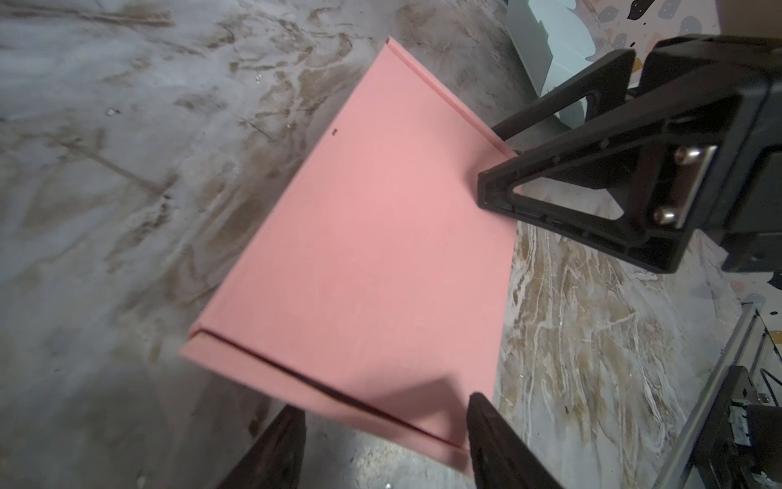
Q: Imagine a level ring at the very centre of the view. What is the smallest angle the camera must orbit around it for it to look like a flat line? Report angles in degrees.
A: 55
